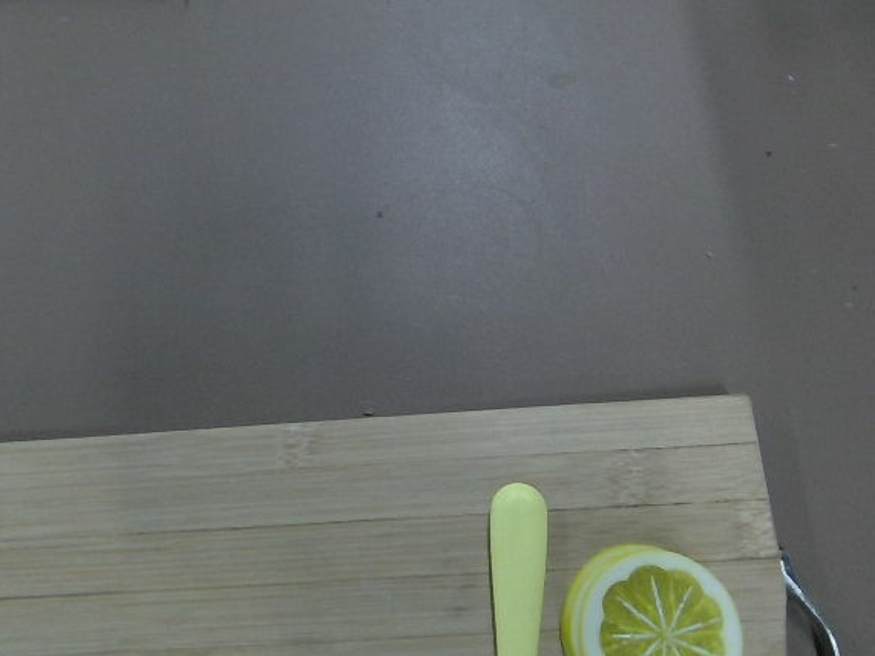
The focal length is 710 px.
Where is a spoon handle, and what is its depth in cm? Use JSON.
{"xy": [518, 512], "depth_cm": 27.6}
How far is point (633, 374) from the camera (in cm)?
31.0
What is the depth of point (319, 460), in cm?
29.4
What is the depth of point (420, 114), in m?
0.348
